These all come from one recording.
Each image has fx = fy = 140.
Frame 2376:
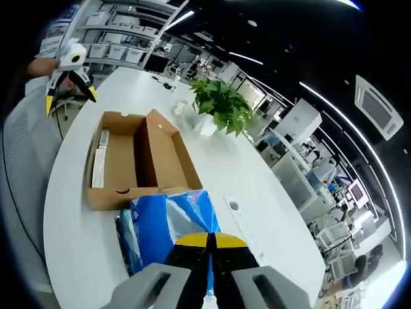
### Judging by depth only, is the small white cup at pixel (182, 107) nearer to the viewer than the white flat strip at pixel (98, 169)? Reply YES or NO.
NO

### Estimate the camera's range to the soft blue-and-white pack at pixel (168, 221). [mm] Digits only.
118

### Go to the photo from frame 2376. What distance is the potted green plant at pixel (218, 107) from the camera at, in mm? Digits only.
634

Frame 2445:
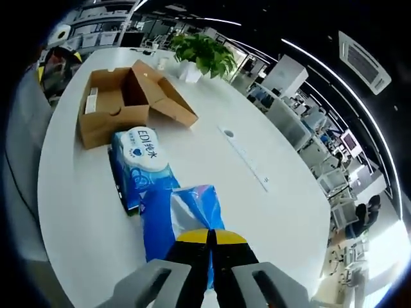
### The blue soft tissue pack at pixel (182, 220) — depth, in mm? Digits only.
121

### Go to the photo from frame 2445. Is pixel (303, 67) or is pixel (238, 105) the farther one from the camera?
pixel (303, 67)

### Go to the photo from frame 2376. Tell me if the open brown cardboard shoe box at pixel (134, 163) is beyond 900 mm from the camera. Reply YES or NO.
NO

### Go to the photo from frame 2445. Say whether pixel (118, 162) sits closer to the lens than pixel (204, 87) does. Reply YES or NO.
YES

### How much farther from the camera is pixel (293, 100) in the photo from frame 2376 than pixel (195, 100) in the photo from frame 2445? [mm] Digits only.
4378

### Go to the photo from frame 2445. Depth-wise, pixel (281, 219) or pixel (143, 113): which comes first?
pixel (143, 113)

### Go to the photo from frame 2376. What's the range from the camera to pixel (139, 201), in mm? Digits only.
140

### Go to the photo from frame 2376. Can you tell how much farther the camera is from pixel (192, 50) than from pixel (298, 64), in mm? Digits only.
2763

